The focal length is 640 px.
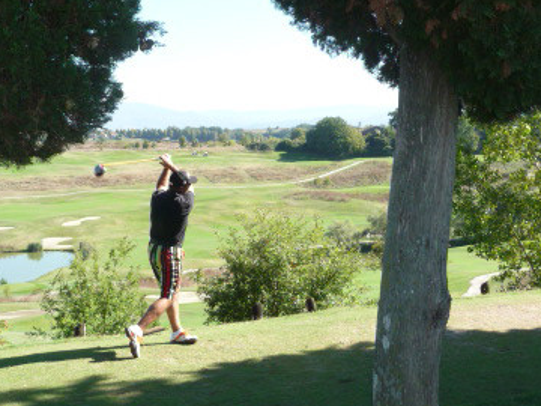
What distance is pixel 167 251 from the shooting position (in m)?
8.44

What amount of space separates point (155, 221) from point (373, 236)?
4194 centimetres

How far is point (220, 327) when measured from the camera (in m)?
10.3

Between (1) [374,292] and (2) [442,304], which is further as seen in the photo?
(1) [374,292]

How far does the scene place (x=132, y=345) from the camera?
8.00 m

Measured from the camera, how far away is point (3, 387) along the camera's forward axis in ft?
23.5

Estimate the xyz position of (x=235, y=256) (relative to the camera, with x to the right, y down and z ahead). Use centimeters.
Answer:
(-83, 122, 1516)

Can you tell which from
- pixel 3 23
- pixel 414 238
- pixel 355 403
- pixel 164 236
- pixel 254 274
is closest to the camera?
pixel 3 23

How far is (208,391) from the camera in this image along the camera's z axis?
693 cm

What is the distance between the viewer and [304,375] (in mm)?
7547

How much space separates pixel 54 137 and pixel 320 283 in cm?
1255

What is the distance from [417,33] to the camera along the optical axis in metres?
4.27

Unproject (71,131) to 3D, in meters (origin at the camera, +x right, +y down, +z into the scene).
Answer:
(-1.31, -0.47, 4.16)

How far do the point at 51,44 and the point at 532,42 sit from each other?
3.06 m

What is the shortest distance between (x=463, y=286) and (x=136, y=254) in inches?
1093

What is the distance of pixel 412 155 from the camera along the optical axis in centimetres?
460

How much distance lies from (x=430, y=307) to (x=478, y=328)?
17.2ft

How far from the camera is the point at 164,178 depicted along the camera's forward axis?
8.59 metres

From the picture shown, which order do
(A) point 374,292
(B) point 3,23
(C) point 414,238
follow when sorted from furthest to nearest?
(A) point 374,292 > (C) point 414,238 > (B) point 3,23

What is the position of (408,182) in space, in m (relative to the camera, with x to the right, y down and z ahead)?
(0.98, -0.15, 4.60)

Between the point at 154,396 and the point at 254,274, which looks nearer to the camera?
the point at 154,396

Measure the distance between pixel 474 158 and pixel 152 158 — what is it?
13.6m

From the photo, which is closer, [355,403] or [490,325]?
[355,403]
